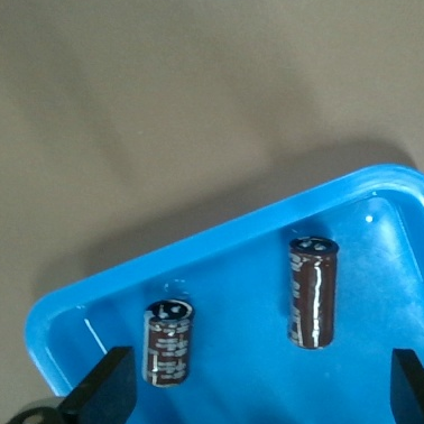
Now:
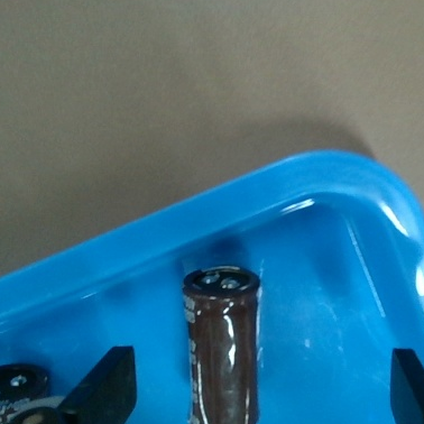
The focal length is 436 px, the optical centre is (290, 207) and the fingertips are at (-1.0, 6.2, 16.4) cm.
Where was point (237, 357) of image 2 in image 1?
[323, 295]
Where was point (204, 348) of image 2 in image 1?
[304, 288]
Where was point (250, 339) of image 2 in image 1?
[332, 284]
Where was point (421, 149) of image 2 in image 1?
out of view
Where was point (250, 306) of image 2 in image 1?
[332, 263]
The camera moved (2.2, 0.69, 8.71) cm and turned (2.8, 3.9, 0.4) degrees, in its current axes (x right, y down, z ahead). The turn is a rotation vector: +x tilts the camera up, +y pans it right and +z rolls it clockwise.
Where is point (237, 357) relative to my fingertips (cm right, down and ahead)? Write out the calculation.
Same point in image 1: (323, 295)
Lens distortion: small
Corrected for the turn = (323, 295) rotated by (-2.8, -3.9, -0.4) degrees = (294, 317)
Parallax in x = 294 - 237 = 57 px
Pixels from centre = 294 - 290 = 4 px
Depth = (focal length * move right - pixels from centre * move ahead) / parallax = (436 * 2.2 - 4 * 8.71) / 57 = (959.2 - 34.84) / 57 = 924.36 / 57 = 16.2 cm
Right of the camera = (x - centre x) * depth / focal length = (237 - 290) * 16.2 / 436 = -2.0 cm
Down from the camera = (y - centre y) * depth / focal length = (357 - 207) * 16.2 / 436 = 5.6 cm
From the fingertips = (right, down, depth) - fingertips = (-2.0, 5.6, 16.2) - (-1.0, 6.2, 16.4) = (-1.0, -0.6, -0.2) cm
Between the fingers? yes
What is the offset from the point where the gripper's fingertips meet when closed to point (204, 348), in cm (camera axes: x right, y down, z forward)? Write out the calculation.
Same point in image 1: (304, 288)
Lens distortion: small
Corrected for the turn = (304, 288) rotated by (-2.8, -3.9, -0.4) degrees = (275, 310)
Parallax in x = 275 - 204 = 71 px
Pixels from centre = 275 - 290 = -15 px
Depth = (focal length * move right - pixels from centre * move ahead) / parallax = (436 * 2.2 - (-15) * 8.71) / 71 = (959.2 - (-130.65)) / 71 = 1089.85 / 71 = 15.3 cm
Right of the camera = (x - centre x) * depth / focal length = (204 - 290) * 15.3 / 436 = -3.0 cm
Down from the camera = (y - centre y) * depth / focal length = (348 - 207) * 15.3 / 436 = 4.9 cm
From the fingertips = (right, down, depth) - fingertips = (-3.0, 4.9, 15.3) - (-1.0, 6.2, 16.4) = (-2.0, -1.3, -1.1) cm
Between the fingers? maybe
